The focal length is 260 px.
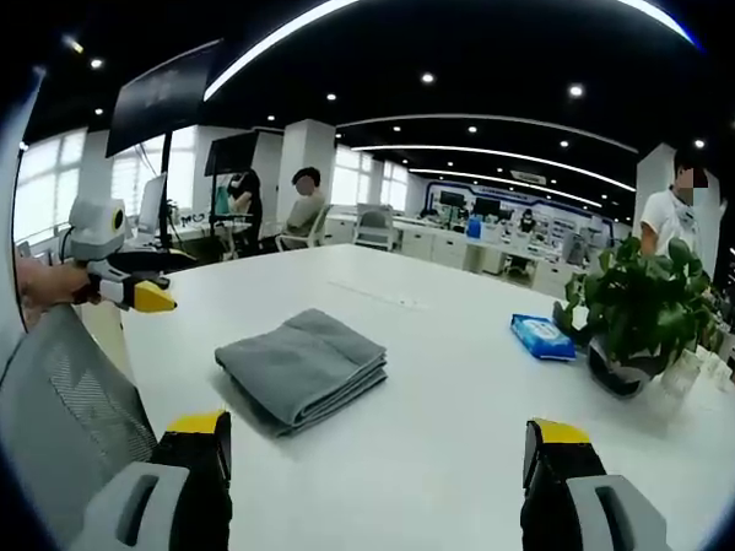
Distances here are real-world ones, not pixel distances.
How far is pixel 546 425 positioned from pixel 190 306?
0.641 m

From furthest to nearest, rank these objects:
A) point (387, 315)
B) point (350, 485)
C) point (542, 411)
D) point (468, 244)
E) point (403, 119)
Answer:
point (403, 119) → point (468, 244) → point (387, 315) → point (542, 411) → point (350, 485)

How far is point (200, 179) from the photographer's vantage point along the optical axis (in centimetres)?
314.1

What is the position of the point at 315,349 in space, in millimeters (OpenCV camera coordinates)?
(-70, 98, 333)

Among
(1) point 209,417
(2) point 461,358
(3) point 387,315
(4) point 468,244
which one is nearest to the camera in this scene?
(1) point 209,417

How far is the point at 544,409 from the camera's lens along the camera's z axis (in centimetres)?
27.5

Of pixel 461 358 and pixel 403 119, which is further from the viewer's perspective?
pixel 403 119

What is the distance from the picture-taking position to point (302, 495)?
0.522 feet

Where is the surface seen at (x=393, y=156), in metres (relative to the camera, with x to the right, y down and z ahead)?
(0.592, -2.836, 5.669)

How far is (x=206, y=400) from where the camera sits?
247mm

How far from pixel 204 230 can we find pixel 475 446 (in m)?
2.196

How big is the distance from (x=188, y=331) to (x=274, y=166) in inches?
176.14

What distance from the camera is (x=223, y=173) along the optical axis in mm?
1611

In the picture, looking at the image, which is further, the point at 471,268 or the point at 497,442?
the point at 471,268

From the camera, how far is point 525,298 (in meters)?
0.819

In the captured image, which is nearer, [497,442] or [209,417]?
[209,417]

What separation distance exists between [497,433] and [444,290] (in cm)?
58.8

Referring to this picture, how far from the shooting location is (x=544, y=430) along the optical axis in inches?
2.88

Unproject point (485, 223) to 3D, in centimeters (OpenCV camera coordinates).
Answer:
(145.2, -66.0, 294.0)

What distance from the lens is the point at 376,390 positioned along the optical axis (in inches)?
12.59

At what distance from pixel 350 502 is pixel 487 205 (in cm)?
585.8

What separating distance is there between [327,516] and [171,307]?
0.242 m

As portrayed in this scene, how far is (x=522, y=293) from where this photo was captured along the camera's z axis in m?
0.877
